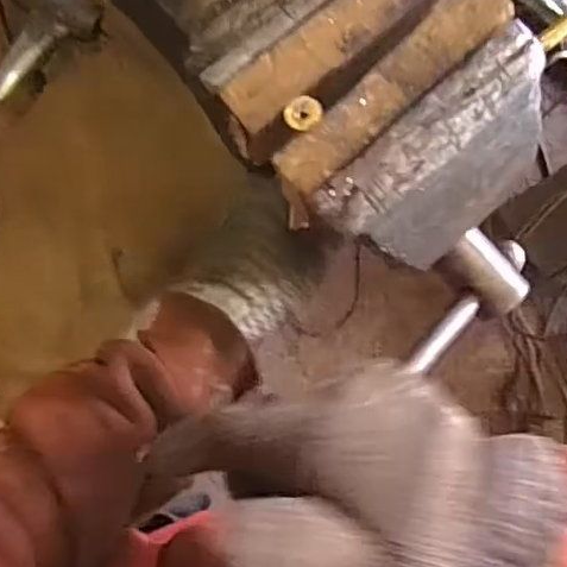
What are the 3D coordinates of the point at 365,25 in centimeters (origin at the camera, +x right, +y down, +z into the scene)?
(3.6, -11.3, 29.2)

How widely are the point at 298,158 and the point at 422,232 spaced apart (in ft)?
0.215

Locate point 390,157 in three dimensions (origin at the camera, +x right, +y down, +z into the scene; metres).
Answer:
(0.045, -0.053, 0.284)

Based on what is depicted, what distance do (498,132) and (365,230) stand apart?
72 millimetres

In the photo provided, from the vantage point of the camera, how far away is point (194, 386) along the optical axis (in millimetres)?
378

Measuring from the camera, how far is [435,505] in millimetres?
277

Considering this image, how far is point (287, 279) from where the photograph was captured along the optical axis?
40.1cm

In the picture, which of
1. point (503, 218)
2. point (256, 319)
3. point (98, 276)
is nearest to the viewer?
point (256, 319)

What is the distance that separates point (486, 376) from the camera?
51.10 inches

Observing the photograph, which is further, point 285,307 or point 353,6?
point 285,307

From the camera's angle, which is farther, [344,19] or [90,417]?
[90,417]

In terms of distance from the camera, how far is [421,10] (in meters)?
0.293

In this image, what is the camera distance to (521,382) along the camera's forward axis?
4.195ft

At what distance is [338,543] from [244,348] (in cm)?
14.1

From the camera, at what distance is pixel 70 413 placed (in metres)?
0.347

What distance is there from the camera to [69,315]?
458 millimetres

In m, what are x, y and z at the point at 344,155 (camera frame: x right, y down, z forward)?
(0.026, -0.055, 0.288)

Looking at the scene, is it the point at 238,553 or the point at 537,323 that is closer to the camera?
the point at 238,553

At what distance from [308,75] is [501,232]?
1.047m

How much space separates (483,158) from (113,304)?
0.269 m

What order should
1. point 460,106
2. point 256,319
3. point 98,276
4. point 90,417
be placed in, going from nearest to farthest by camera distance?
point 460,106 → point 90,417 → point 256,319 → point 98,276

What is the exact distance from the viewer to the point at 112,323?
0.461 metres

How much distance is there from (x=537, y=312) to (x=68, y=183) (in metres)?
1.073
